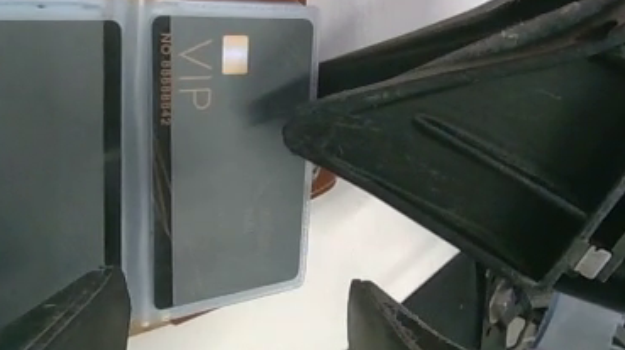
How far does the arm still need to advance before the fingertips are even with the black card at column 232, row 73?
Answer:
76 mm
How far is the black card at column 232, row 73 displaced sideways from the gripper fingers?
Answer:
left: 3 mm
